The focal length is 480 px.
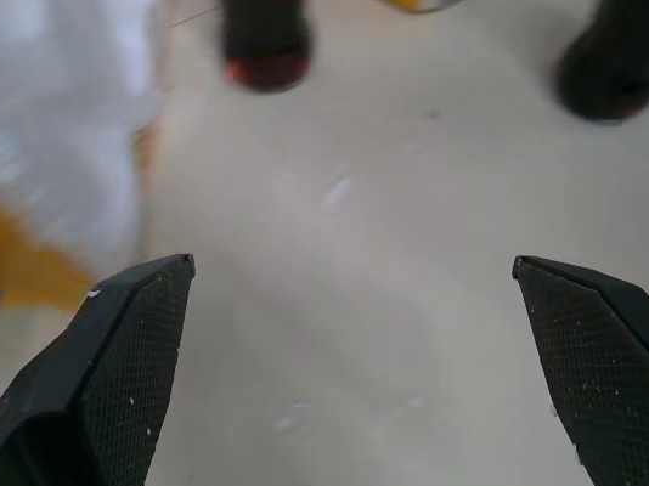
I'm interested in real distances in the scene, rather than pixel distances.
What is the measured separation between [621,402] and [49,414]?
77mm

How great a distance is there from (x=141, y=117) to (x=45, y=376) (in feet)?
0.684

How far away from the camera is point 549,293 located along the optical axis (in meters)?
0.092

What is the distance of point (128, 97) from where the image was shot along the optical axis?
23.0 cm

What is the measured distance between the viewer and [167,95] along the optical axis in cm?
27.8

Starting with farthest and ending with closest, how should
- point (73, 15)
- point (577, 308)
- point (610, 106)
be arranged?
point (610, 106) → point (73, 15) → point (577, 308)

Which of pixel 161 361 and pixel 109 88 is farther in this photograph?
pixel 109 88

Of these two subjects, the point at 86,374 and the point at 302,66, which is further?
the point at 302,66

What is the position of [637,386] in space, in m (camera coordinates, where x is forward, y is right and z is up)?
(0.067, 0.043, -0.020)

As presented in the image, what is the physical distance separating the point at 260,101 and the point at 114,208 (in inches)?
4.16

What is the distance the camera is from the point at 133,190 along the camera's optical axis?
0.237m

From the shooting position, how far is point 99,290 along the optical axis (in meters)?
0.075

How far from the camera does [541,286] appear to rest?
0.312 ft

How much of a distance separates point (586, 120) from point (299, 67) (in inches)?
6.51

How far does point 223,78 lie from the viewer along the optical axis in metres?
0.285

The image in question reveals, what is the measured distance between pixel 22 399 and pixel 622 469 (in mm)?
82

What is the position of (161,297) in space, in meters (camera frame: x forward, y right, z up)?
(0.085, -0.029, -0.010)

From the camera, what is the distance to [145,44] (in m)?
0.243

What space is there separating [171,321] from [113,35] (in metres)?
0.181

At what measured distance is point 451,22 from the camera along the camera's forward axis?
0.311 metres

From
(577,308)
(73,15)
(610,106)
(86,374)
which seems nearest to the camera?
(86,374)

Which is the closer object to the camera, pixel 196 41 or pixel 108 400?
pixel 108 400

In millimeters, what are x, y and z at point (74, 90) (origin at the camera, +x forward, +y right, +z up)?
(189, -101, 62)
